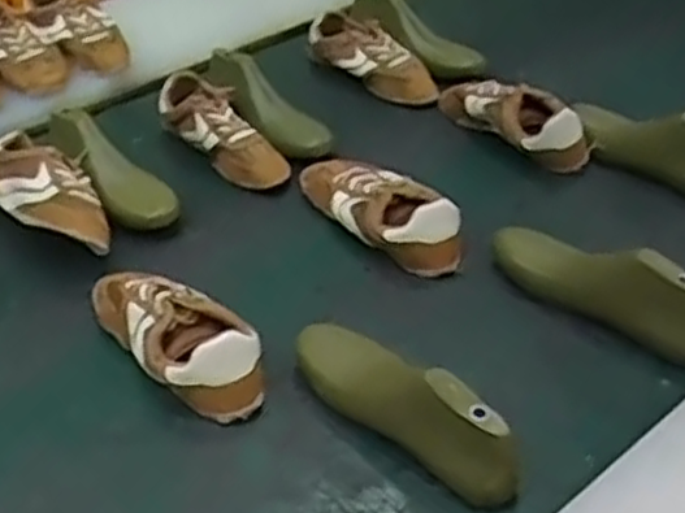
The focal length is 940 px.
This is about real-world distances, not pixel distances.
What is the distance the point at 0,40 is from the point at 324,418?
2.530ft

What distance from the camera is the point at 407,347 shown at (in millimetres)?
1032

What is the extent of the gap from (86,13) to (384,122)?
1.492 feet

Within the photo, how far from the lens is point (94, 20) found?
132.4 centimetres

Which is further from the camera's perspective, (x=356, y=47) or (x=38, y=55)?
(x=356, y=47)

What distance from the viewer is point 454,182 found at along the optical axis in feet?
4.41

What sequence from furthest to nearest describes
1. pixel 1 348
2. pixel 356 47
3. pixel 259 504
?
pixel 356 47 > pixel 1 348 > pixel 259 504

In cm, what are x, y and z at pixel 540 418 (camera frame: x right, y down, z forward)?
(20.3, 16.7, 96.4)

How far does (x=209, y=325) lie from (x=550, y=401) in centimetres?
35.9

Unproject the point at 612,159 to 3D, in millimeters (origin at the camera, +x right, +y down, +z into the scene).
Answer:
(354, -128, 1235)

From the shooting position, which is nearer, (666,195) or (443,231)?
(443,231)

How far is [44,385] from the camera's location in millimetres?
873

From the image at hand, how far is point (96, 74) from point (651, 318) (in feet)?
2.61

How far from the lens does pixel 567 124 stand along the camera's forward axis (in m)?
1.18

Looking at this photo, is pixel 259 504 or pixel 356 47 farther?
pixel 356 47

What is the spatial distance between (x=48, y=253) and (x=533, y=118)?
625 mm

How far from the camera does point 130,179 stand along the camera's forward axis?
109.1cm

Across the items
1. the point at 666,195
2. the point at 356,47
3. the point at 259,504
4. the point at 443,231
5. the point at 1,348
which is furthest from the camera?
the point at 356,47

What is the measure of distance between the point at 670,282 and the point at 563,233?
0.39 m

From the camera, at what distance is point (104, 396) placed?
2.791 ft

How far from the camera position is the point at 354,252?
3.395 ft

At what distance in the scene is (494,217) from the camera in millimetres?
1316

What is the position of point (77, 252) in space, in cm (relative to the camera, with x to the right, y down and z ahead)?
(-29.4, -0.4, 103.0)
